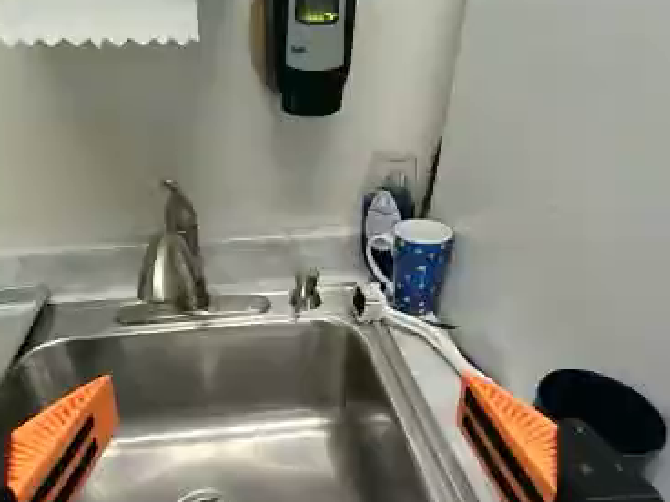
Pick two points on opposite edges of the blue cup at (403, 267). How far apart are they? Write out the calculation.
Actual size ≈ 13.9 cm
Edge pixels: (394, 303), (417, 219)
Size in pixels = sqrt((417 - 394)^2 + (303 - 219)^2) = 87 px
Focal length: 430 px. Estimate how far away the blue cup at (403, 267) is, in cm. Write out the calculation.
Depth = focal length * actual size / size in pixels = 430 * 13.9 / 87 = 68.7 cm
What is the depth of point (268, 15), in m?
0.600
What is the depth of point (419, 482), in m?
0.472
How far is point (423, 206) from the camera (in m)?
0.751
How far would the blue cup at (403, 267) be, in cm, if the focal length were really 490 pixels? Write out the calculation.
Depth = focal length * actual size / size in pixels = 490 * 13.9 / 87 = 78.3 cm
